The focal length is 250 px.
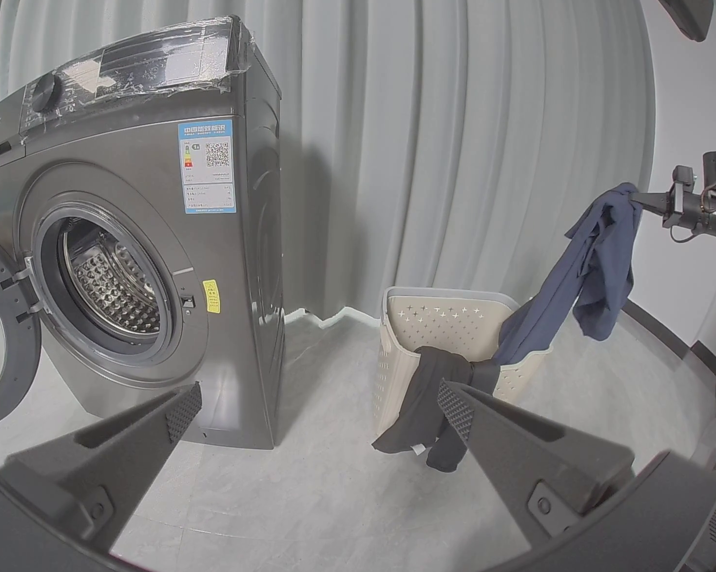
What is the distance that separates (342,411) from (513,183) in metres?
1.08

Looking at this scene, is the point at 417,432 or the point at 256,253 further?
the point at 417,432

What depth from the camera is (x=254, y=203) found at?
0.31 meters

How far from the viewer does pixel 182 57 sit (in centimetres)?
16.4

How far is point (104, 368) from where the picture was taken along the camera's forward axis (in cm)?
37.3

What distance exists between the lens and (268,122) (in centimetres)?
37.8

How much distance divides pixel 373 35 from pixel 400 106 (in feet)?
0.93

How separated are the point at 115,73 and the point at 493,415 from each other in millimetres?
439

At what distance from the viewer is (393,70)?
655 millimetres

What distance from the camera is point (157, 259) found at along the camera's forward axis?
0.29 metres

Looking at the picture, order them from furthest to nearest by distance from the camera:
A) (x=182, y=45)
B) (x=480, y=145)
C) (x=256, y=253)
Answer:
1. (x=480, y=145)
2. (x=256, y=253)
3. (x=182, y=45)

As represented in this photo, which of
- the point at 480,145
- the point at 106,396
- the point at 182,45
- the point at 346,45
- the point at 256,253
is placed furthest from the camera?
the point at 480,145

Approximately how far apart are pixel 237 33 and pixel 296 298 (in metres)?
0.92

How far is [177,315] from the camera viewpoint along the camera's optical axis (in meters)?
0.34

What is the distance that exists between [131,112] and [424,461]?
90.3cm

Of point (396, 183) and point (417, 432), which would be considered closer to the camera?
point (417, 432)

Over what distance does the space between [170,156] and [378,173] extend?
0.73 m

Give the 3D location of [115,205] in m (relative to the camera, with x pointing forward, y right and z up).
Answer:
(0.238, -0.331, 0.106)

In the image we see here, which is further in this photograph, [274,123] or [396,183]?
[396,183]

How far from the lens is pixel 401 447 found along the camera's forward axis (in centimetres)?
46.4

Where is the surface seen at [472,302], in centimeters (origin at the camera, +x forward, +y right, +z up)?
(69.9, 32.2, -4.9)

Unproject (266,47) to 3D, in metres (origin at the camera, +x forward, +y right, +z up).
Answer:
(0.524, -0.246, 0.714)

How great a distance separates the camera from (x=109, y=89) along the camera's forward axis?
0.15 meters
